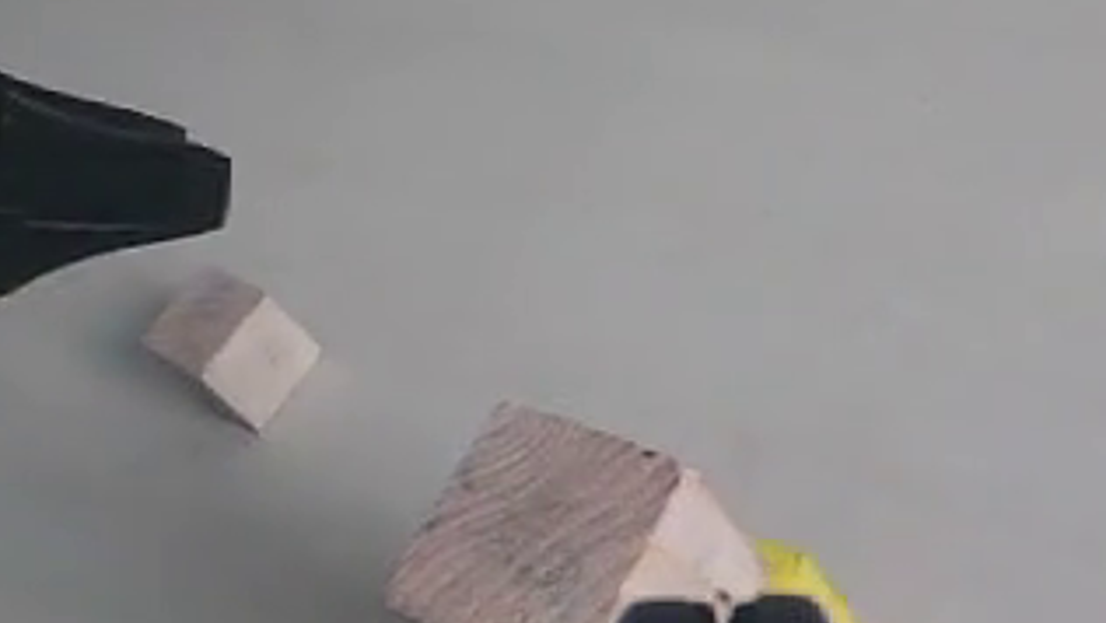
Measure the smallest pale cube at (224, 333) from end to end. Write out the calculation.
Real size ~ 5.5 cm
Edge pixels: (178, 297), (293, 388)
Apparent size = sqrt((293 - 178)**2 + (388 - 297)**2) = 147 px
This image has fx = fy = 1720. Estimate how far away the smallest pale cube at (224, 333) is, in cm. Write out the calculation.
Distance = focal length * real size / apparent size = 1720 * 5.5 / 147 = 64.4 cm
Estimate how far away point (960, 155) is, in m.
0.607
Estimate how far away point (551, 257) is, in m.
0.652
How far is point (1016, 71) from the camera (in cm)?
62.1
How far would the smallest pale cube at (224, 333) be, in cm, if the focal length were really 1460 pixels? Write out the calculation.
Distance = focal length * real size / apparent size = 1460 * 5.5 / 147 = 54.6 cm
